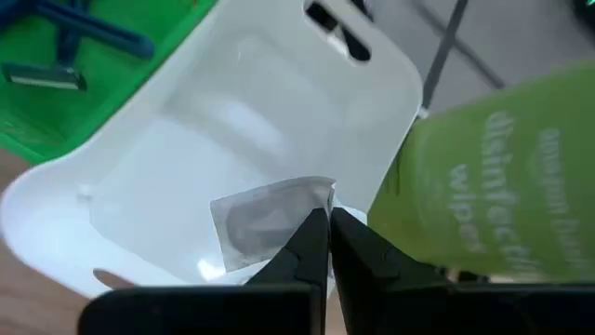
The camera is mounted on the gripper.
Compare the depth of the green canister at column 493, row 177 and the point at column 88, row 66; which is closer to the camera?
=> Should be the green canister at column 493, row 177.
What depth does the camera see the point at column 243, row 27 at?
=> About 0.225 m from the camera.
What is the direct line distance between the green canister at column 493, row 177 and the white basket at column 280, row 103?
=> I get 0.156 m.
